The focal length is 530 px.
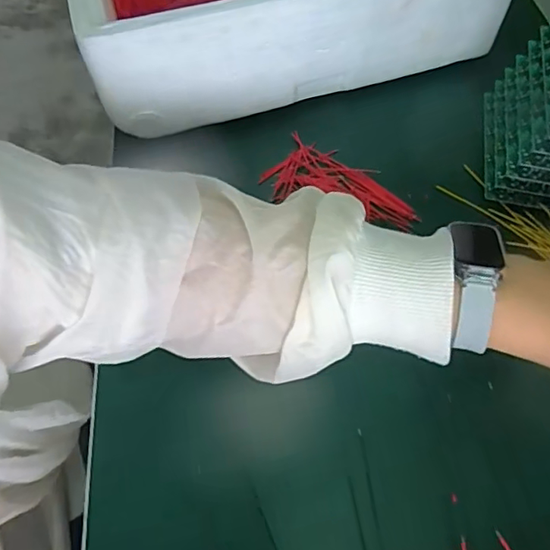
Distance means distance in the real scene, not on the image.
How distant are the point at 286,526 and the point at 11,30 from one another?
1.699 meters

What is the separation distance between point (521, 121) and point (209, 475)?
286 millimetres

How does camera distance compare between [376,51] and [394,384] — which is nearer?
[394,384]

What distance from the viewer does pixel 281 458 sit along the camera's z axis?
30.5cm

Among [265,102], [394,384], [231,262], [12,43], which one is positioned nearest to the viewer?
[231,262]

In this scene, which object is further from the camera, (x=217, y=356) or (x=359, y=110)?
(x=359, y=110)

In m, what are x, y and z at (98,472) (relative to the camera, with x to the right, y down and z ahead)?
(-0.091, 0.097, 0.303)

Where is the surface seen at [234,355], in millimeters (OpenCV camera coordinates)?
(-22, 40, 304)

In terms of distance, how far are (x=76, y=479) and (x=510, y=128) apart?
403 mm

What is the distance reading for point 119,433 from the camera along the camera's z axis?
306 millimetres

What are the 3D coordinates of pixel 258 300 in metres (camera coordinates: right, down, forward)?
(-0.008, 0.010, 0.271)

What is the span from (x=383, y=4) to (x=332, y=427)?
0.890 ft

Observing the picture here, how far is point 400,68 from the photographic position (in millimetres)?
404

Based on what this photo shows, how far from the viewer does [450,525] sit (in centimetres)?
29.0

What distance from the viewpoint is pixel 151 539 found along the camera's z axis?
29.8 cm

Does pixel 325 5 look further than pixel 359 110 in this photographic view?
No

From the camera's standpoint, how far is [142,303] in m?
0.268

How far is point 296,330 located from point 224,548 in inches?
4.49

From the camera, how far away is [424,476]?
0.297m

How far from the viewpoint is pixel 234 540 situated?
0.977 ft

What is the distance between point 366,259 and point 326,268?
0.024 metres

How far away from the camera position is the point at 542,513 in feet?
0.988

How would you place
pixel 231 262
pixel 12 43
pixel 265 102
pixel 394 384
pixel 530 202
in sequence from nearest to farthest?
pixel 231 262, pixel 394 384, pixel 530 202, pixel 265 102, pixel 12 43
